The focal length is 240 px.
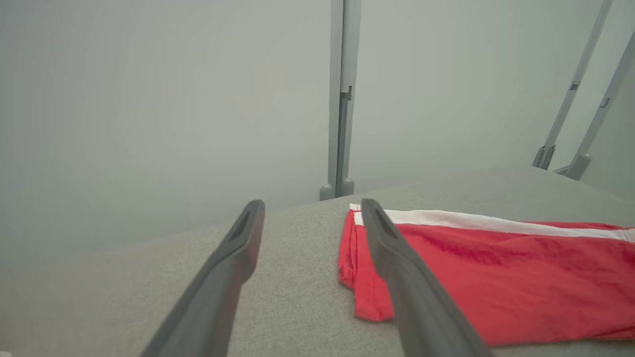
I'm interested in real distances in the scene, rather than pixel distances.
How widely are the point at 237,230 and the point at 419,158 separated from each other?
810 mm

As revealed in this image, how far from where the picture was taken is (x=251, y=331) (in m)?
0.201

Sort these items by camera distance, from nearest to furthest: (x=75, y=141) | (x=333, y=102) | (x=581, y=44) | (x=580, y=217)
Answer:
1. (x=580, y=217)
2. (x=75, y=141)
3. (x=333, y=102)
4. (x=581, y=44)

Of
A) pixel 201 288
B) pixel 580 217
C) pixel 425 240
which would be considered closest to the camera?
pixel 201 288

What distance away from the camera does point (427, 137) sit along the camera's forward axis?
773 mm

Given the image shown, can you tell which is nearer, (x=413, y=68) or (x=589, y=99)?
(x=413, y=68)

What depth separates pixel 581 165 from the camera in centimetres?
90.4

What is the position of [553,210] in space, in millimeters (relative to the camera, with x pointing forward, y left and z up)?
(372, -373, -35)

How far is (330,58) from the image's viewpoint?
1.812ft

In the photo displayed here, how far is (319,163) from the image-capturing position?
2.181ft

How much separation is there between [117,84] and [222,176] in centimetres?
25.6

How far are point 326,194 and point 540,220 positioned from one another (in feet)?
1.559

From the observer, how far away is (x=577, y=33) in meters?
0.786

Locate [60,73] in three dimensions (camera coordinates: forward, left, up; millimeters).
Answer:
(378, 430, 193)

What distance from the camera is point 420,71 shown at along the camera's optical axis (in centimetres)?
65.6

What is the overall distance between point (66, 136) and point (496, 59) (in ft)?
3.599

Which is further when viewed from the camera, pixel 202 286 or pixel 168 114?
pixel 168 114

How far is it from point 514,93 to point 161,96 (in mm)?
1051

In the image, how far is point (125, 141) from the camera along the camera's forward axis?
1.515ft

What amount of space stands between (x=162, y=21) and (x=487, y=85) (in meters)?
0.885

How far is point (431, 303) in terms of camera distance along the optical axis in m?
0.061

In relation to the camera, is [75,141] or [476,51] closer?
[75,141]

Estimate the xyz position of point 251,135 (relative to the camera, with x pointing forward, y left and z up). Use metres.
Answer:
(0.557, 0.154, 0.123)
